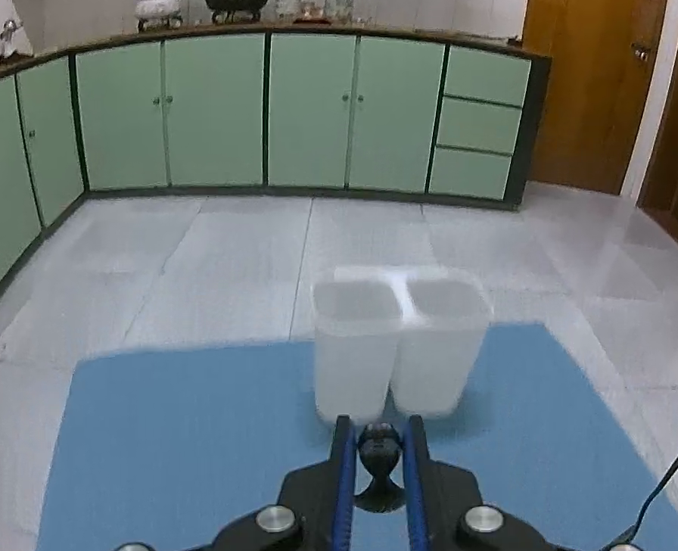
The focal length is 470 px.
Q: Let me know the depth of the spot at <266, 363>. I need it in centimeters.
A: Depth: 47.6 centimeters.
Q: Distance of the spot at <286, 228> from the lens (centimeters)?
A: Approximately 185.9 centimeters.
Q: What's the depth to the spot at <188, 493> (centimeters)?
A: Roughly 34.1 centimeters.
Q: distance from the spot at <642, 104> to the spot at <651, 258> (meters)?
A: approx 1.118 meters
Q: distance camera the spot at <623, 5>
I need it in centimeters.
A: Looks like 196.3 centimeters.
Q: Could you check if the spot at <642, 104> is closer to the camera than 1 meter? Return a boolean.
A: False
